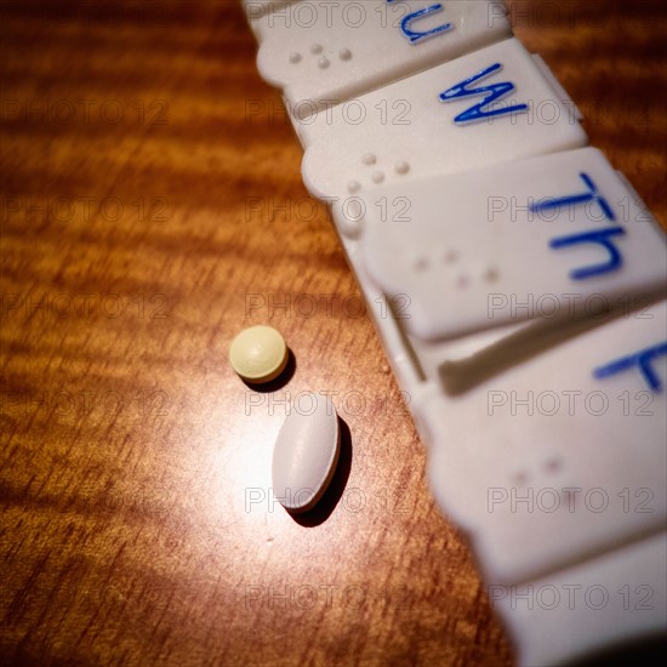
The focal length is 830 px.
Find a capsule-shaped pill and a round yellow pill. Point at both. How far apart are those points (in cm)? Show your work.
Capsule-shaped pill: pixel (306, 455), depth ≈ 9.0 cm
Round yellow pill: pixel (258, 354), depth ≈ 9.8 cm
Gap in the image plane ≈ 1.2 cm
Depth gap = 9.8 - 9.0 = 0.8 cm
Straight-line distance = sqrt(gap in the image plane^2 + depth gap^2) = sqrt(1.2^2 + 0.8^2) = 1.4 cm
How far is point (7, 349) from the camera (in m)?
0.107
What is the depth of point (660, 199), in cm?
10.2
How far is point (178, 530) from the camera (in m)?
0.093
